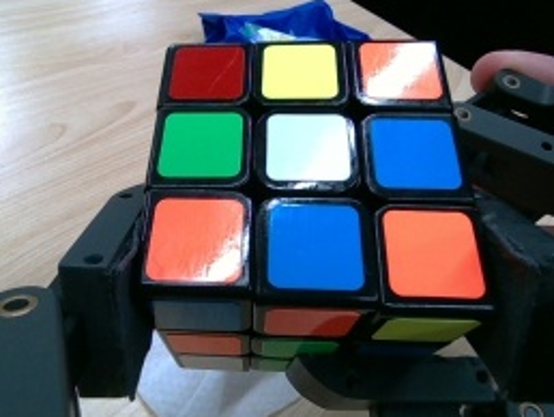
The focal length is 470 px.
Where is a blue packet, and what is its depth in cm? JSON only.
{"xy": [299, 22], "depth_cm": 37.3}
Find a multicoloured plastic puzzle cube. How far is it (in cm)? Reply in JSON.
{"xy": [312, 243], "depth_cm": 8.0}
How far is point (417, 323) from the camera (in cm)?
7.8
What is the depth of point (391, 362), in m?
0.106
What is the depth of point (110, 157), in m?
0.267
